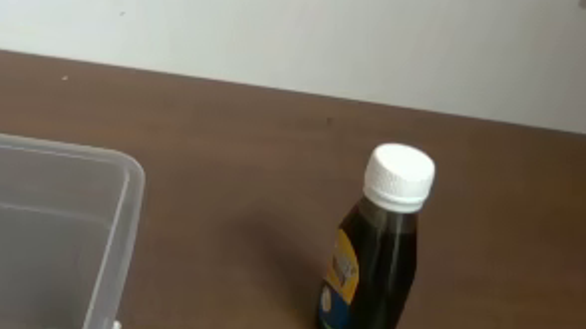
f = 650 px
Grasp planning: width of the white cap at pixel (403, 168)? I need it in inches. ~1.2 in.
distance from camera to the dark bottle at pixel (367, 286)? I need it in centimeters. ~31.3 cm.
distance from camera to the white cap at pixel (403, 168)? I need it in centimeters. ~29.4 cm.
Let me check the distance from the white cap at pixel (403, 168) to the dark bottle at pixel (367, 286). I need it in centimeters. ~6.2 cm.
